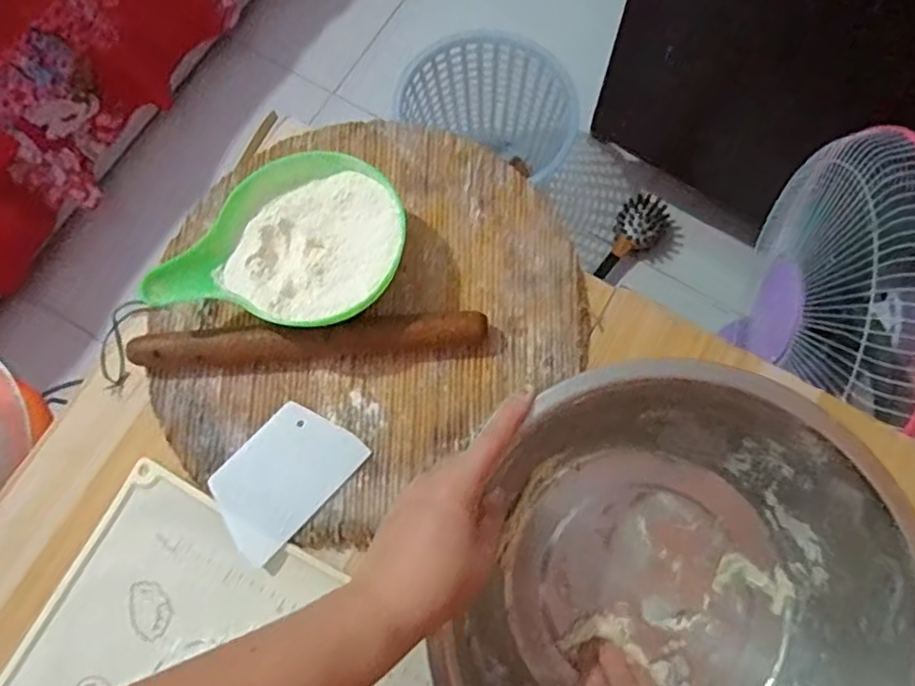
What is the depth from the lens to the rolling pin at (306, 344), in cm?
51.8
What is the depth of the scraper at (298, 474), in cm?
50.6
